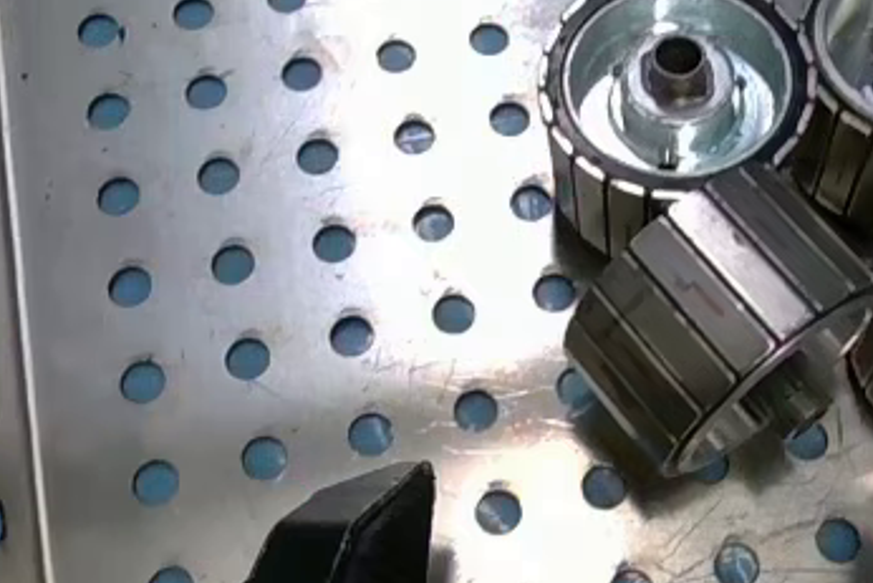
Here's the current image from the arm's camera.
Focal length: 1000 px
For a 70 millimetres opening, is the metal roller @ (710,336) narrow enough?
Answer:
yes
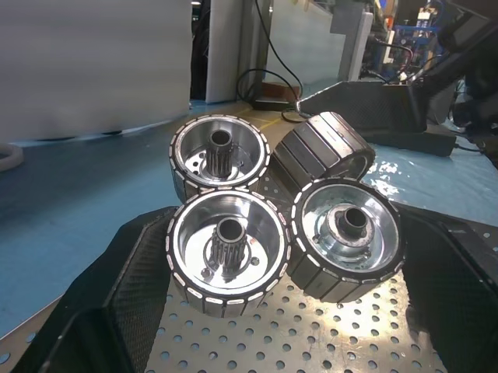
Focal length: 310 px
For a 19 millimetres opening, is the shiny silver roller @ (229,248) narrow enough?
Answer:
no
